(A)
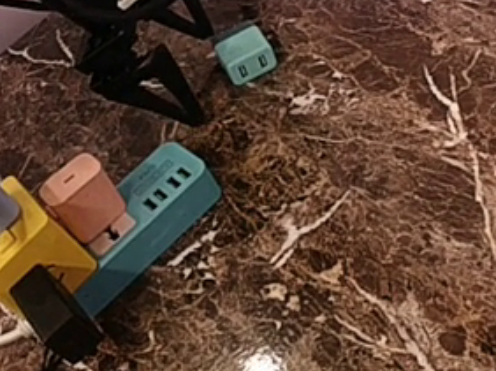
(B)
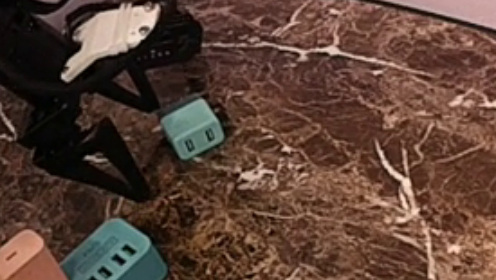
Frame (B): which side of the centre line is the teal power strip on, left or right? Left.
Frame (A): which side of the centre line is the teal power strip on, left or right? Left.
